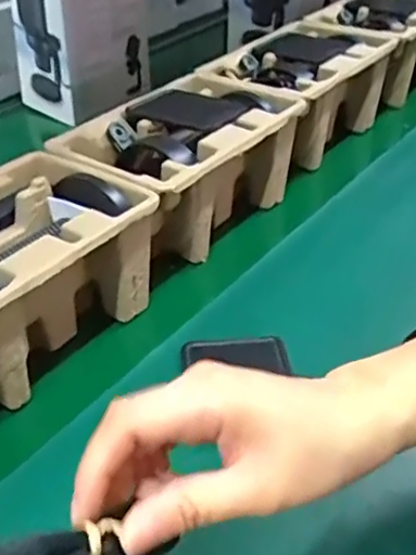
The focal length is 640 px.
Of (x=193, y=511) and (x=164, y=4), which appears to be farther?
(x=164, y=4)

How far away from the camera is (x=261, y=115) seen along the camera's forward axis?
2.051 feet

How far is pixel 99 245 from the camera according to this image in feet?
1.53

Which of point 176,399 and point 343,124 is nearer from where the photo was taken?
point 176,399

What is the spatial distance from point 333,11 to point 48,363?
0.66 m

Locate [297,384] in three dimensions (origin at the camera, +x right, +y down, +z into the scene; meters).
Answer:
(0.038, 0.046, 0.273)

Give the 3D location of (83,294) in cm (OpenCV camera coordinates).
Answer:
(-10.6, 1.4, 54.1)

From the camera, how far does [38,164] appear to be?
1.845ft

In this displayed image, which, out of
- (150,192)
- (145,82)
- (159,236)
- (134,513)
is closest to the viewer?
(134,513)

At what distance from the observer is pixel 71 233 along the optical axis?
466 mm

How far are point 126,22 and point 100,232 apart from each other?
0.54 m

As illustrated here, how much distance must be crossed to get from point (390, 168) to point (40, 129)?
51.5cm

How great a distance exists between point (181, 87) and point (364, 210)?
0.781 ft

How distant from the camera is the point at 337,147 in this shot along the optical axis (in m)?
0.81

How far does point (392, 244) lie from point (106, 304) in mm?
348

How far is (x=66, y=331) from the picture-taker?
0.52 meters

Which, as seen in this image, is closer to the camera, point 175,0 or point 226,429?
point 226,429

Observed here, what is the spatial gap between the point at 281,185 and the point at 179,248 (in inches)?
6.00

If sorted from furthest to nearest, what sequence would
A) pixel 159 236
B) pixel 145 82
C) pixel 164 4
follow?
pixel 164 4, pixel 145 82, pixel 159 236

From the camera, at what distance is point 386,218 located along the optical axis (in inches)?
28.89

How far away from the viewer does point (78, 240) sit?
0.46 metres

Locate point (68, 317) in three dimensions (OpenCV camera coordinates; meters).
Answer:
(-0.113, 0.032, 0.519)

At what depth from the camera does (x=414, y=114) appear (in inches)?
36.89
